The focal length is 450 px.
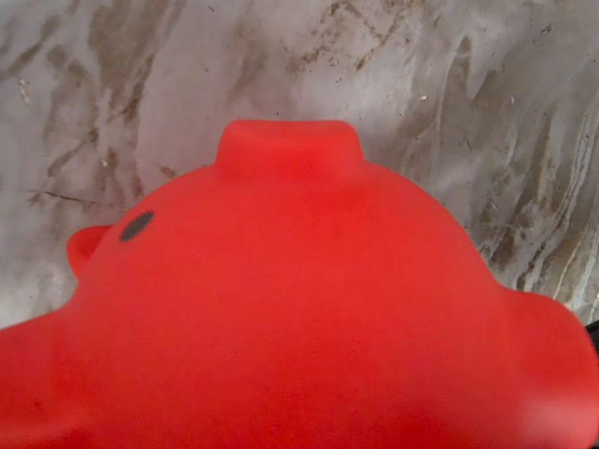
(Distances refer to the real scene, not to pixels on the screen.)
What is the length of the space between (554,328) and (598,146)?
0.492 feet

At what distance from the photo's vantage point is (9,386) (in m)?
0.071

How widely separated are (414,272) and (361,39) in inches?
4.02

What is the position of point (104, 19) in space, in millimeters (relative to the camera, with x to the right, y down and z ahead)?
(-56, -55, 126)

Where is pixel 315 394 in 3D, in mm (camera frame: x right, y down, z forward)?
(2, 23, 66)

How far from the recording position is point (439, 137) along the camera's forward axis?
0.554ft

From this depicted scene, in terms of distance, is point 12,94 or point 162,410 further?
point 12,94

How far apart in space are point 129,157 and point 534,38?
155mm

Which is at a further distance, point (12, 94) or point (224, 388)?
point (12, 94)

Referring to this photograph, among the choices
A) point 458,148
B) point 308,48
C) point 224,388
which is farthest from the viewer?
point 458,148

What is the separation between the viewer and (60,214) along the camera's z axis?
0.437 ft

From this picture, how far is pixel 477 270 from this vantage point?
0.265ft

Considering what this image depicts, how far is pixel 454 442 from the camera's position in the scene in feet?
0.228

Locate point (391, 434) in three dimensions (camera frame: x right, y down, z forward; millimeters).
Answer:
(14, 29, 68)

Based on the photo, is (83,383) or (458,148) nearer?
(83,383)

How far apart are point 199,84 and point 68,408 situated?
0.315ft

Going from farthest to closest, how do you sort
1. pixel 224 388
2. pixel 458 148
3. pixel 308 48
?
1. pixel 458 148
2. pixel 308 48
3. pixel 224 388

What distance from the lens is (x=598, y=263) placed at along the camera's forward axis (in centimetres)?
21.0

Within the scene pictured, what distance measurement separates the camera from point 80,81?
0.417 feet

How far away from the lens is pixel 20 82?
123 millimetres

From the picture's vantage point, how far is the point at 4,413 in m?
0.068
